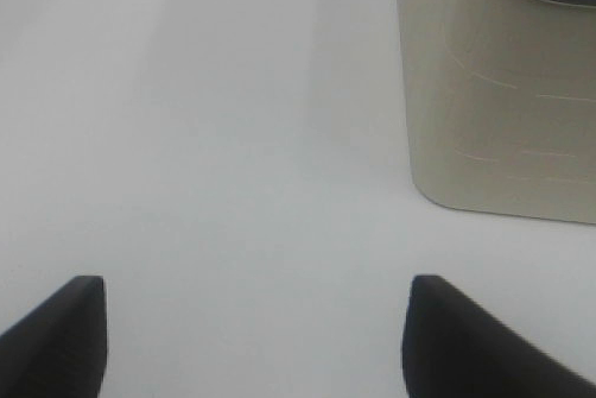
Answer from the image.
the bin at (517, 101) left or right of hand - right
the bin at (517, 101) along-axis distance ahead of gripper - 238 millimeters
